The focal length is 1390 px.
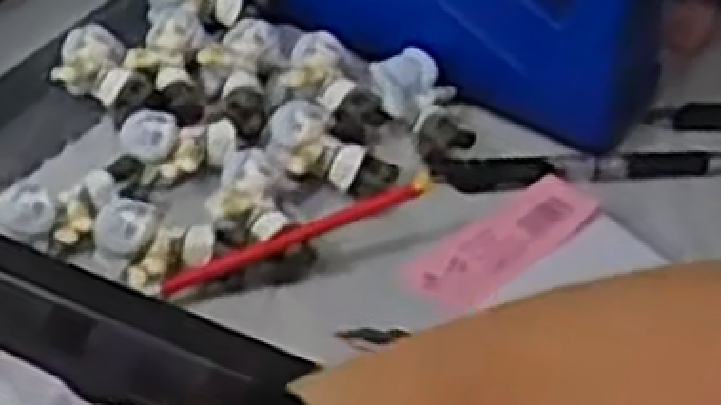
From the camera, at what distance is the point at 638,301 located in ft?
1.273

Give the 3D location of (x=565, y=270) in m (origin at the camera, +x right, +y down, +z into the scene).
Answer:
(0.084, 0.028, 0.563)

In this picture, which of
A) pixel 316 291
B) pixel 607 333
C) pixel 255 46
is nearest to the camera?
pixel 607 333

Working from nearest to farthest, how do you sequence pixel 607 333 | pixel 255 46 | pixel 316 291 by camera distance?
pixel 607 333
pixel 316 291
pixel 255 46

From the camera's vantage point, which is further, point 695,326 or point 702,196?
point 702,196

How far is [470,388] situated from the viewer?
14.35 inches

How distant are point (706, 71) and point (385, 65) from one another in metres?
0.147

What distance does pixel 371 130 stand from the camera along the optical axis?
2.003ft

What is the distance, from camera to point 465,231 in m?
0.578

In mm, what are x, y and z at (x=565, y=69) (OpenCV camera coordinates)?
(88, -57, 590)

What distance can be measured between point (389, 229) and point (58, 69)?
17.0cm

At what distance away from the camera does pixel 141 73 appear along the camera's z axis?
2.055 feet

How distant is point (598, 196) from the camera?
58.9 cm

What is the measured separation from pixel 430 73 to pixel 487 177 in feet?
0.176

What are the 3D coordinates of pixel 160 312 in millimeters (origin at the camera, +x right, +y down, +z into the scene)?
(-65, 36, 453)

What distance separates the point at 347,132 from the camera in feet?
1.993

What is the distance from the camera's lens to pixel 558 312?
386 millimetres

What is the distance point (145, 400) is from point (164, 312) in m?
0.038

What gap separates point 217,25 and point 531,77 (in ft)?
0.510

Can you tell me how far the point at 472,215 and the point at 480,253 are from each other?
3.4 cm

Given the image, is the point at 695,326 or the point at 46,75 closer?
the point at 695,326

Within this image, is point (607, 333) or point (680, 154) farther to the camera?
point (680, 154)

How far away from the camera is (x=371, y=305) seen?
557 millimetres
